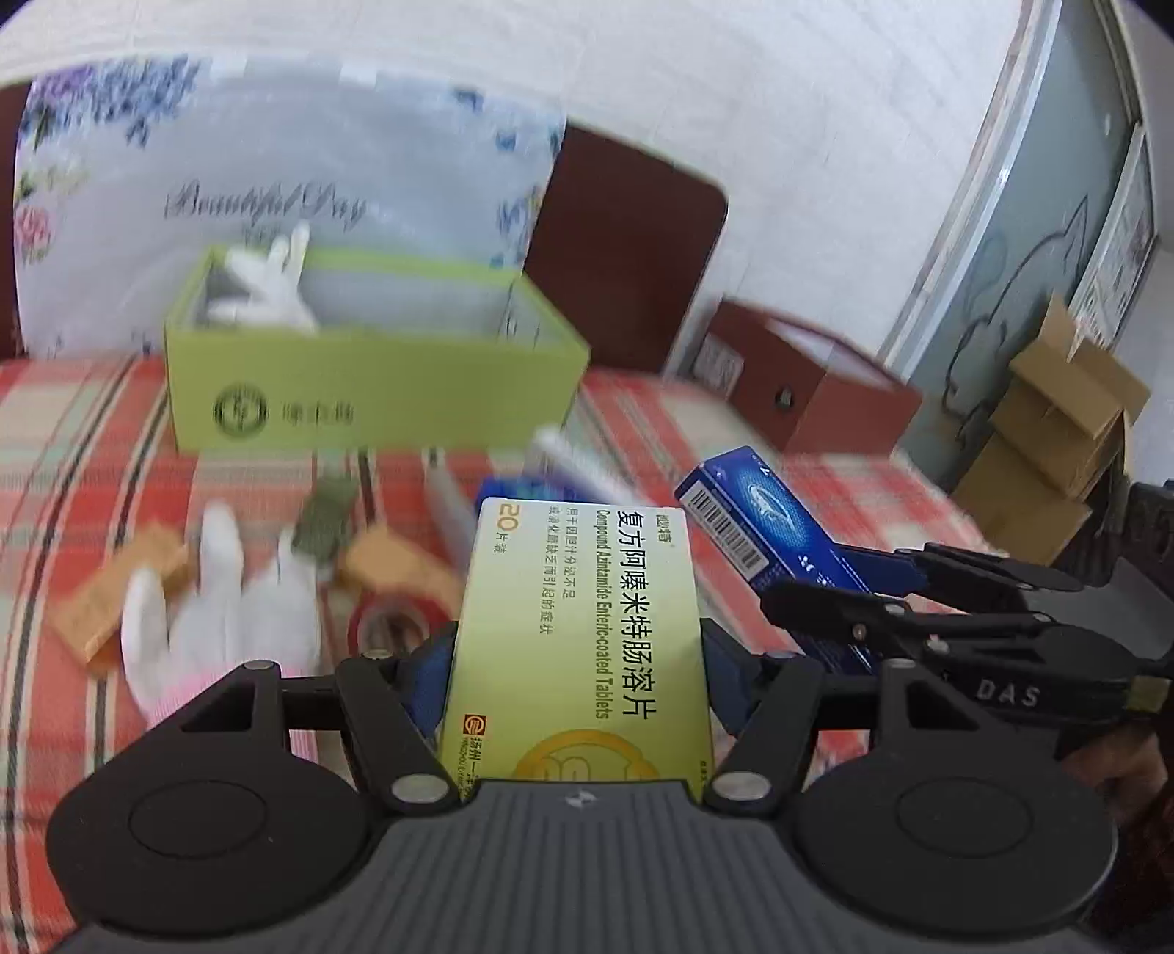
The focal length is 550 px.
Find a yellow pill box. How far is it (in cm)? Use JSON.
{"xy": [579, 646], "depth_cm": 13.1}
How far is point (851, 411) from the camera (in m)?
0.566
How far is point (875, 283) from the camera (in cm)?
72.8
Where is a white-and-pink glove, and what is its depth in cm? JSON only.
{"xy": [213, 609], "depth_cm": 20.5}
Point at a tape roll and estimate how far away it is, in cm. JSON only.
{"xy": [388, 624], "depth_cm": 23.0}
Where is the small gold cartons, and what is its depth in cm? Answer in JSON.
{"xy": [118, 585], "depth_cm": 18.0}
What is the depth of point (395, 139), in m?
0.348
